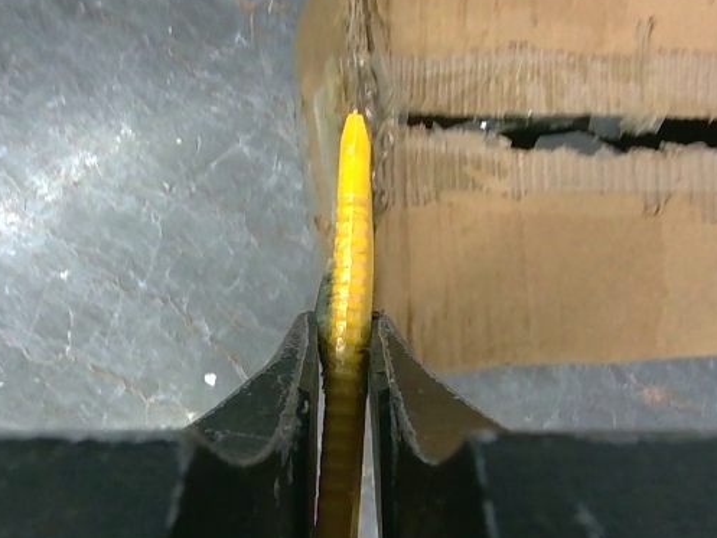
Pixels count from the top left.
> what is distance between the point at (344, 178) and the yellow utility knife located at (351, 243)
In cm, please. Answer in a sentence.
Going straight from the point at (344, 178) to the yellow utility knife located at (351, 243) covers 1.7cm.
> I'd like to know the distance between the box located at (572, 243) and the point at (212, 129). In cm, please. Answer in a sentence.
The actual distance between the box located at (572, 243) and the point at (212, 129) is close to 21.9cm.
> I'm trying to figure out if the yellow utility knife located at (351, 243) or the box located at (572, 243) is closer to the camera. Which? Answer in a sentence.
For the yellow utility knife located at (351, 243) versus the box located at (572, 243), closer to the camera is the yellow utility knife.
